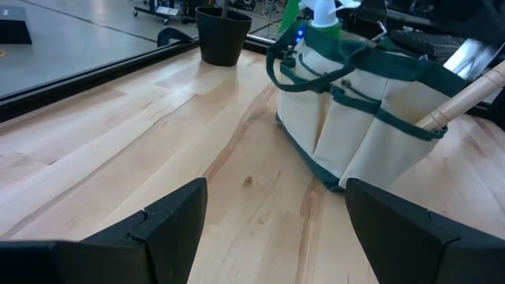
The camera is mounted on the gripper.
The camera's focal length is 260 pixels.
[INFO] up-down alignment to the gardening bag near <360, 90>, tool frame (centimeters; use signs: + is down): -2
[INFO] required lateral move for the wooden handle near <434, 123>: right
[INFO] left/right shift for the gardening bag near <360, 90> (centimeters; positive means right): 9
